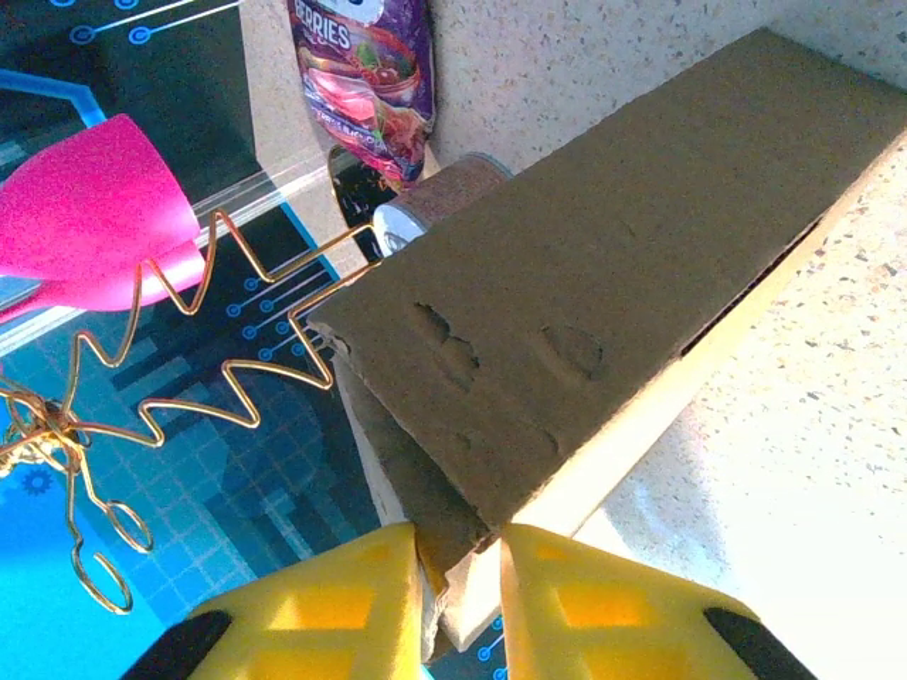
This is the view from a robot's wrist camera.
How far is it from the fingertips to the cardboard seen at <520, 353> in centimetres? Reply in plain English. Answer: The cardboard seen at <520, 353> is 4 cm away.
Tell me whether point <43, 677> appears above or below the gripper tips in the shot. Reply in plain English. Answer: Point <43, 677> appears below the gripper tips in the shot.
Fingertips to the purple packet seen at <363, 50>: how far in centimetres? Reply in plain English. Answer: About 27 cm straight-line.
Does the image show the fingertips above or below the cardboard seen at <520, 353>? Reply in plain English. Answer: The fingertips appear below the cardboard seen at <520, 353> in the image.
